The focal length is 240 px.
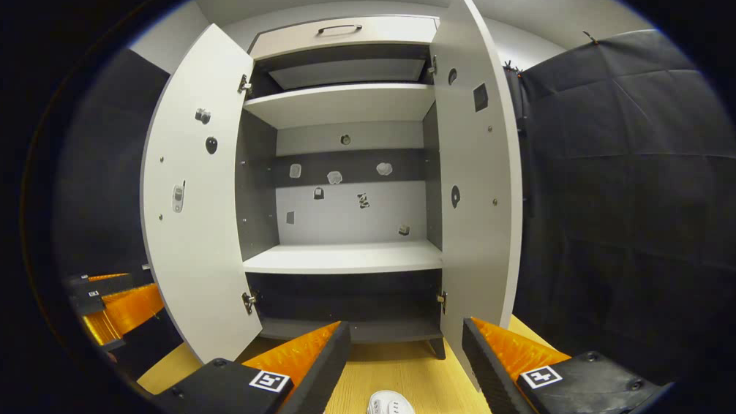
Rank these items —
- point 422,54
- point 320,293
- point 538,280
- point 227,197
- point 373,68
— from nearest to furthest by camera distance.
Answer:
1. point 227,197
2. point 422,54
3. point 373,68
4. point 320,293
5. point 538,280

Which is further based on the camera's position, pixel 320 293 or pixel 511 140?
pixel 320 293

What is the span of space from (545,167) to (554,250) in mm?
434

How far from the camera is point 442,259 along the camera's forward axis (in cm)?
45.7

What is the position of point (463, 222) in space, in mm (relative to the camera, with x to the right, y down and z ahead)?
(146, 27, 337)

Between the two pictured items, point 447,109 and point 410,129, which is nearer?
point 447,109

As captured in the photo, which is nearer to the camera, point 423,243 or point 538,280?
point 423,243

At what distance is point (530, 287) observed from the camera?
2.859ft

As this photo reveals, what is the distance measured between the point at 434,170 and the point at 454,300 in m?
0.370

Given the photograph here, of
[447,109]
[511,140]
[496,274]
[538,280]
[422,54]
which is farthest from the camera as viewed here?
[538,280]

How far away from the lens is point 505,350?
79 mm

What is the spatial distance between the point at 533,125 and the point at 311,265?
117.0cm

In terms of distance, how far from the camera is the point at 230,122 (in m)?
0.432

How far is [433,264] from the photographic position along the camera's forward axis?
0.449 meters

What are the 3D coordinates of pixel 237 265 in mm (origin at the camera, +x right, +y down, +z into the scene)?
(-304, 144, 457)

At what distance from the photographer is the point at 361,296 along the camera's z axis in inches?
27.54

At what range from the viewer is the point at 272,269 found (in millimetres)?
467

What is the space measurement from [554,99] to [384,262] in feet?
3.575

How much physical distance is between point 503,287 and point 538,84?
1.213 m

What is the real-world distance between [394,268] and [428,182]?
1.097 ft

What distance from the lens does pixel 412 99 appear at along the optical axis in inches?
21.01

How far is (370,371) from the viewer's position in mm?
456

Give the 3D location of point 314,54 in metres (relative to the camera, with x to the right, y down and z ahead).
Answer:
(-0.165, -0.471, 0.495)
